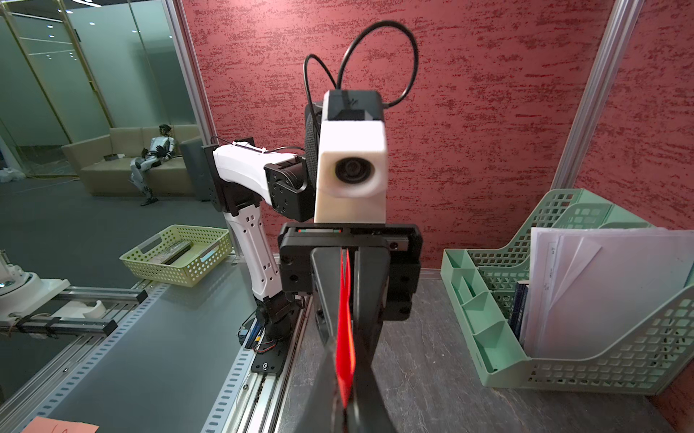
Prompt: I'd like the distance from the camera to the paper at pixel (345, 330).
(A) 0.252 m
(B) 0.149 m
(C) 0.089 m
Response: (C)

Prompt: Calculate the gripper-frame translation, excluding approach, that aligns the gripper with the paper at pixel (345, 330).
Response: right by 0.000 m, up by 0.012 m

